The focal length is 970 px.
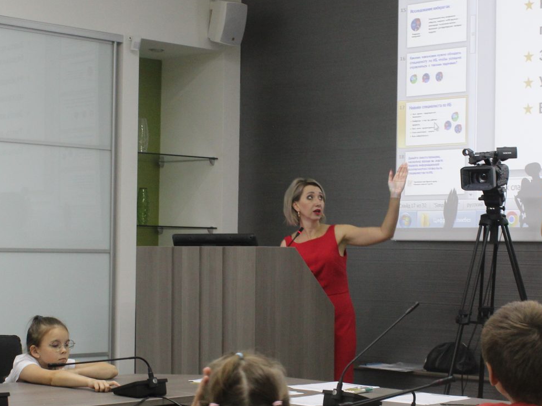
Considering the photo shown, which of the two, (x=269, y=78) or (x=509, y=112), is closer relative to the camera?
(x=509, y=112)

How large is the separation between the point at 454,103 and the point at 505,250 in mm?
815

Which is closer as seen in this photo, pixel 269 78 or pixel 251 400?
pixel 251 400

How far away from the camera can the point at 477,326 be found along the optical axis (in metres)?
5.09

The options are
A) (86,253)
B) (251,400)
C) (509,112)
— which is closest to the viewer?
(251,400)

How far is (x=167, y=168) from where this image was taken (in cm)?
665

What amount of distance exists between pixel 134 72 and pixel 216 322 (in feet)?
5.99

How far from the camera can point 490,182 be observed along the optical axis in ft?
14.7

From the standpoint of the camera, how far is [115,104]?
5.88 metres

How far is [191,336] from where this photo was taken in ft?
16.4

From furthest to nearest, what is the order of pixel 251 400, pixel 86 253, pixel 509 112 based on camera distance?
1. pixel 86 253
2. pixel 509 112
3. pixel 251 400

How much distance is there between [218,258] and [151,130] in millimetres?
2045

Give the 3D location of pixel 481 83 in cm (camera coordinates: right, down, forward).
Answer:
(108, -61, 496)

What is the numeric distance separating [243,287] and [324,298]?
1.52 feet

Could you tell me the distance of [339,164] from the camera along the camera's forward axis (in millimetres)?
5878

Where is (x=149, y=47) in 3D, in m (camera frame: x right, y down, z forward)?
(-0.78, -1.00, 6.25)

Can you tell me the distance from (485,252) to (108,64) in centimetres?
253

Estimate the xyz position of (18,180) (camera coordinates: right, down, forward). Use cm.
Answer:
(-142, -13, 545)

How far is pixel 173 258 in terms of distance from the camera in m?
5.01

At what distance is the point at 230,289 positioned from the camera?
4910 mm

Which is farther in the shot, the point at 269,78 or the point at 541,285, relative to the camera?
the point at 269,78

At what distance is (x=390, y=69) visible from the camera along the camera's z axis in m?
5.62

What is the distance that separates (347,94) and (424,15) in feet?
2.51
